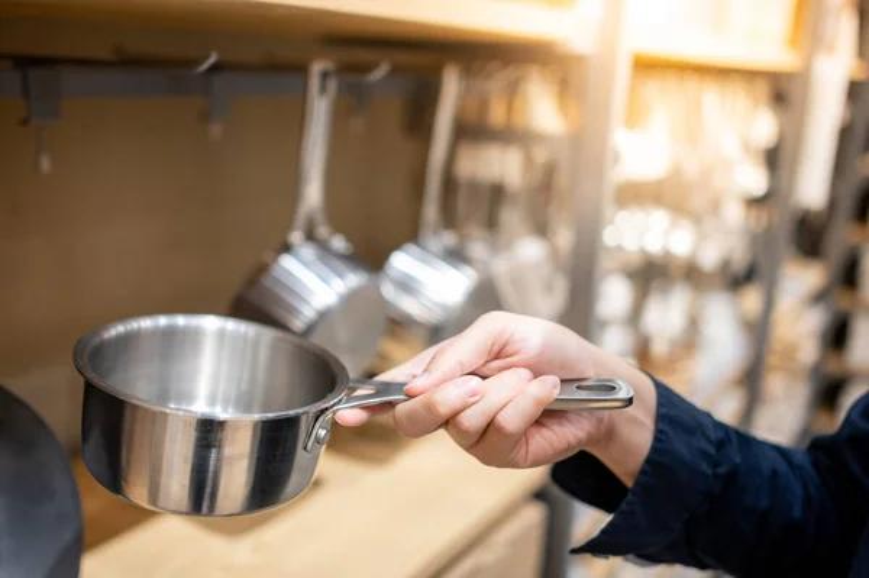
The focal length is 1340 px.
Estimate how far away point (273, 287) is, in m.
0.916
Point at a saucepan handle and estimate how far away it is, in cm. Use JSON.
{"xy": [564, 399], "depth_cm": 73.0}
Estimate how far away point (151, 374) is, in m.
0.760
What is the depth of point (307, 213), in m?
0.959
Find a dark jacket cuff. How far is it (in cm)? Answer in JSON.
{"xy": [652, 486], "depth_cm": 84.7}
